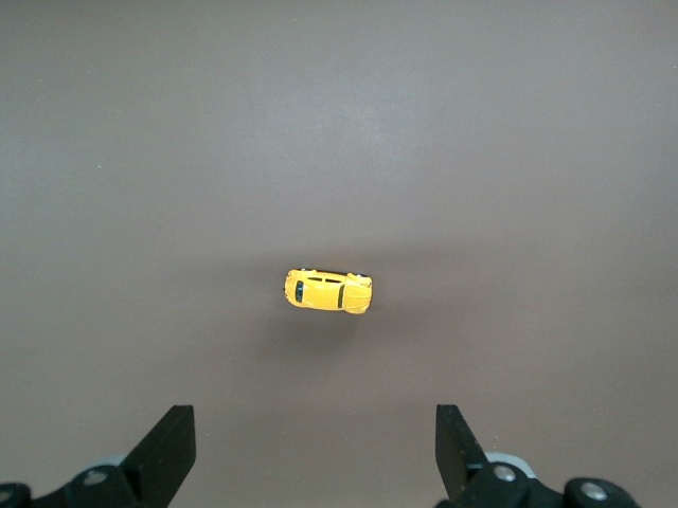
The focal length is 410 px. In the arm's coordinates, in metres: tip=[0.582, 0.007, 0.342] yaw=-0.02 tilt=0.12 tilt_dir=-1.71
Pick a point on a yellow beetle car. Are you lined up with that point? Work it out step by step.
Yellow beetle car: at (321, 290)
Where the gripper would land: (337, 249)
Gap right in the picture ≈ -0.019 m
Gap up in the picture ≈ -0.040 m
Picture right, in the arm's axes = (cos(yaw), sin(yaw)) = (cos(-0.02), sin(-0.02)) = (1.000, -0.020)
Picture up, in the arm's axes = (-sin(yaw), cos(yaw)) = (0.020, 1.000)
Move = gap right * picture right + gap up * picture up = -0.019 * (1.000, -0.020) + (-0.040) * (0.020, 1.000) = (-0.020, -0.040) m
Target = tip + move = (0.582, 0.007) + (-0.020, -0.040) = (0.562, -0.033) m
Distance to move = sqrt((-0.020)^2 + (-0.040)^2) = 0.045 m
Lined up (within 0.02 m)? 0.045 >= 0.02, so no
